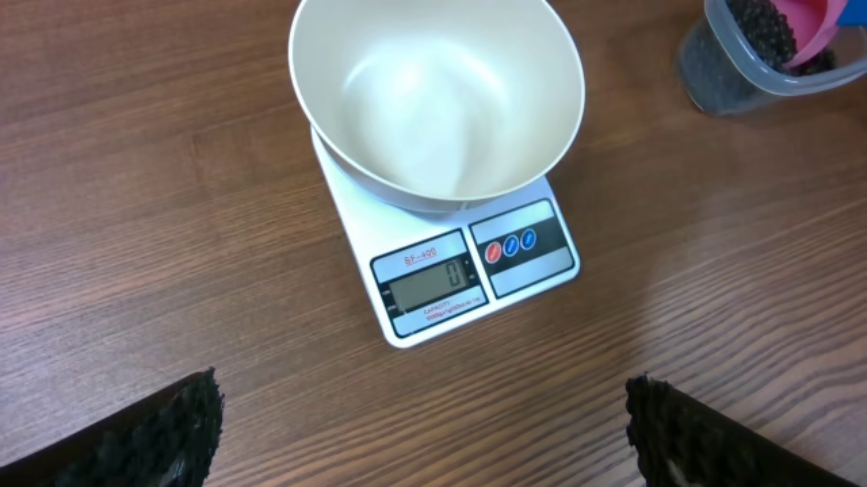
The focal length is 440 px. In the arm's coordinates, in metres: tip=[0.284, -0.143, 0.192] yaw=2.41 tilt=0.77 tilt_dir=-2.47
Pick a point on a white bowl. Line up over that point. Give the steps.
White bowl: pixel (436, 98)
Going straight down, the gripper lands at: (380, 386)
Gap right in the image: about 0.027 m
Gap up in the image: about 0.194 m
Image right, in the arm's axes = (cos(yaw), sin(yaw)) = (cos(2.41), sin(2.41)) = (-0.744, 0.668)
Image up, in the arm's axes = (-sin(yaw), cos(yaw)) = (-0.668, -0.744)
Move = gap right * image right + gap up * image up = 0.027 * (-0.744, 0.668) + 0.194 * (-0.668, -0.744) = (-0.150, -0.126) m
New position = tip + move = (0.284, -0.143) + (-0.150, -0.126) = (0.134, -0.269) m
Distance to move = sqrt((-0.150)^2 + (-0.126)^2) = 0.196 m
Lined up before moving (within 0.02 m)? 0.196 >= 0.02, so no
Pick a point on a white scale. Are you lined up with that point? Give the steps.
White scale: pixel (461, 264)
Going straight down, the gripper lands at: (380, 386)
Gap right in the image: about 0.050 m
Gap up in the image: about 0.079 m
Image right, in the arm's axes = (cos(yaw), sin(yaw)) = (cos(2.41), sin(2.41)) = (-0.744, 0.668)
Image up, in the arm's axes = (-sin(yaw), cos(yaw)) = (-0.668, -0.744)
Move = gap right * image right + gap up * image up = 0.050 * (-0.744, 0.668) + 0.079 * (-0.668, -0.744) = (-0.090, -0.025) m
New position = tip + move = (0.284, -0.143) + (-0.090, -0.025) = (0.194, -0.168) m
Distance to move = sqrt((-0.090)^2 + (-0.025)^2) = 0.093 m
Lined up (within 0.02 m)? 0.093 >= 0.02, so no
